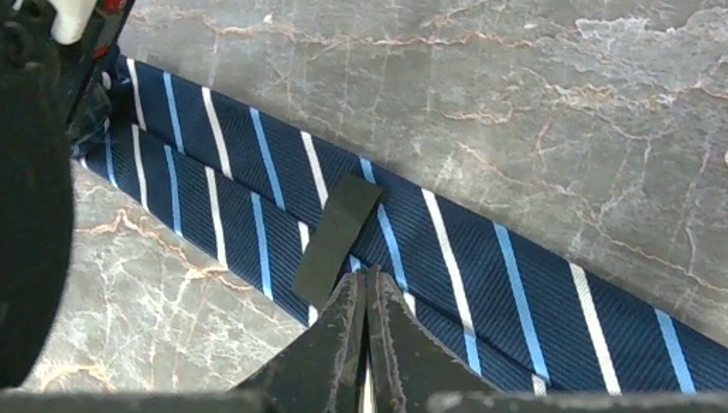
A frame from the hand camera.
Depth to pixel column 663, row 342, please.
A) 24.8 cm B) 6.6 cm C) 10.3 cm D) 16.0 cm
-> D
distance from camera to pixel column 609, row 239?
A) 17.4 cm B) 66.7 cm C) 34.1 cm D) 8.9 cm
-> A
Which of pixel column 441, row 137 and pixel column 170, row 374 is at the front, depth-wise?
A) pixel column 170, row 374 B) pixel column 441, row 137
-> B
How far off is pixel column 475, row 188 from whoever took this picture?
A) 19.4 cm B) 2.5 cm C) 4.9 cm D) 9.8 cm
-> A
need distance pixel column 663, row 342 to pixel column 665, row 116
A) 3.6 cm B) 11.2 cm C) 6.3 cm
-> C
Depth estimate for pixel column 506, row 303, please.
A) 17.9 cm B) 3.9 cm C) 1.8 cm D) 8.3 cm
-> A
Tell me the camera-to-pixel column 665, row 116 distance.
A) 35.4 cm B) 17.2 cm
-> B
